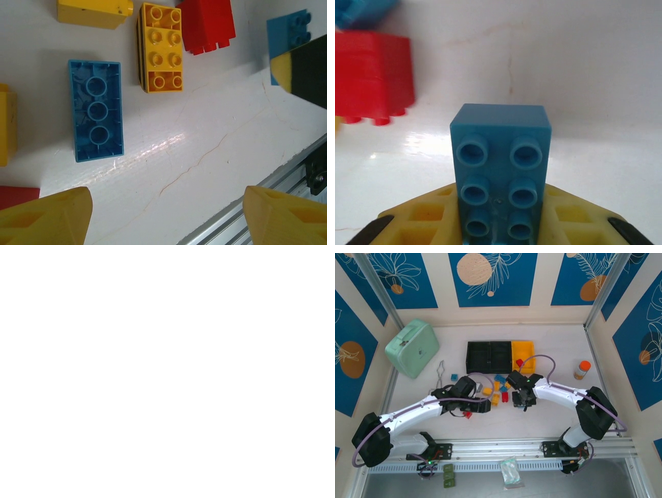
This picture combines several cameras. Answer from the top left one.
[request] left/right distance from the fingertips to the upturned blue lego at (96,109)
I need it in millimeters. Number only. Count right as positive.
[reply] -47
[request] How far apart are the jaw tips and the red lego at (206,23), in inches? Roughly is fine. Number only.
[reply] 5
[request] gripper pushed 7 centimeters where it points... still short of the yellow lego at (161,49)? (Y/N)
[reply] Y
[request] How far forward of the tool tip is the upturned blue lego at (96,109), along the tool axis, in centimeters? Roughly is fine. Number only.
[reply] 5
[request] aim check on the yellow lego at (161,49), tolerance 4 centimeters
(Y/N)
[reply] N
